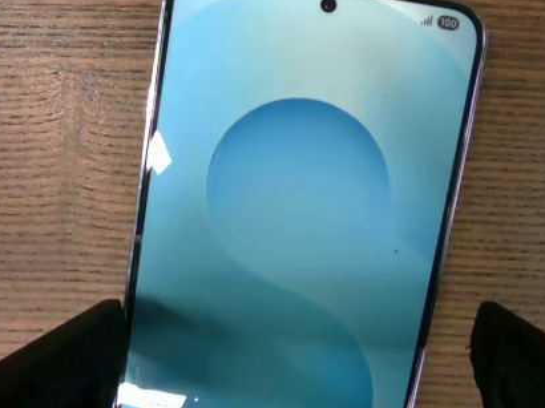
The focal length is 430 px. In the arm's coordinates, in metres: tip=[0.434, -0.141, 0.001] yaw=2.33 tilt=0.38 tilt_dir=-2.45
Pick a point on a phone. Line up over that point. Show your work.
Phone: pixel (315, 75)
Going straight down, the gripper lands at: (302, 315)
Offset right in the image ≈ 0.003 m
Offset up in the image ≈ 0.055 m
Image right, in the arm's axes = (cos(yaw), sin(yaw)) = (cos(2.33), sin(2.33)) = (-0.688, 0.725)
Image up, in the arm's axes = (-sin(yaw), cos(yaw)) = (-0.725, -0.688)
Move = offset right × image right + offset up × image up = 0.003 × (-0.688, 0.725) + 0.055 × (-0.725, -0.688) = (-0.042, -0.036) m
New position = tip + move = (0.434, -0.141) + (-0.042, -0.036) = (0.392, -0.177) m
Length of the move = √((-0.042)² + (-0.036)²) = 0.055 m
Lined up before the move (within 0.02 m)? 0.055 ≥ 0.02, so no
